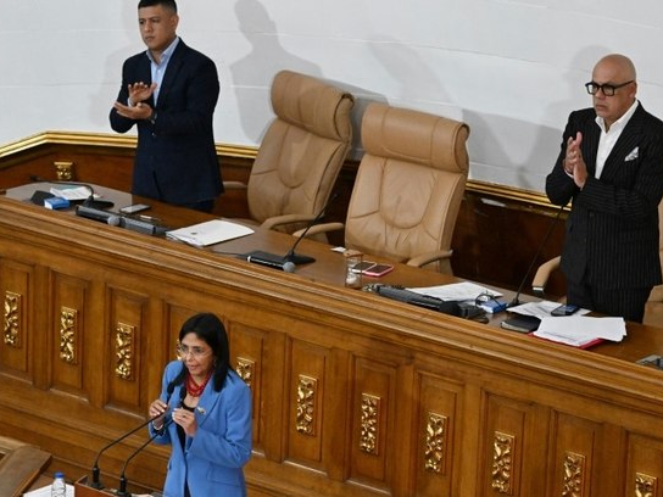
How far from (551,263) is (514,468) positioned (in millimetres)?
3152

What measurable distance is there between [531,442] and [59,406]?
2.74 m

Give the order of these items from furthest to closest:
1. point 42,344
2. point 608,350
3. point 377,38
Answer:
point 377,38 → point 42,344 → point 608,350

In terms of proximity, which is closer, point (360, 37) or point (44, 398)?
point (44, 398)

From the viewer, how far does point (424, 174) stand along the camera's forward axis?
1482 cm

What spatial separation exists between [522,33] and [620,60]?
3250 mm

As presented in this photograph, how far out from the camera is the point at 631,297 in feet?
40.5

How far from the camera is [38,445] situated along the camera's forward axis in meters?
13.3

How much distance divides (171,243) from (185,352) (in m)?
2.40

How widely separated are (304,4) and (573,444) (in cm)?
561

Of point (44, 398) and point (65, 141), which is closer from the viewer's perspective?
point (44, 398)

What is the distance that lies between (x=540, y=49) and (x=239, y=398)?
5.15 m

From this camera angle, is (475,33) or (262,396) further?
(475,33)

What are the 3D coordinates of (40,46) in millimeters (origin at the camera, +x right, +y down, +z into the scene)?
(-1387, -962, 16758)

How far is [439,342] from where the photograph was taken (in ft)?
36.7

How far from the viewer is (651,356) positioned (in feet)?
35.6

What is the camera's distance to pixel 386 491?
11.7 metres

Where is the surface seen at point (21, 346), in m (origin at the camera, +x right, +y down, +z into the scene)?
(-1.18, 0.37, 13.33)

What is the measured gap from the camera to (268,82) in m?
16.5

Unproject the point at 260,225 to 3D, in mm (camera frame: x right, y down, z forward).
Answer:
(-298, -94, 14709)

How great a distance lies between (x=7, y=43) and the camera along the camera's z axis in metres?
16.7

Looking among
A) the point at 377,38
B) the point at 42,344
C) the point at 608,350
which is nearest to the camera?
the point at 608,350

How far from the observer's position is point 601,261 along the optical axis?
1224 cm
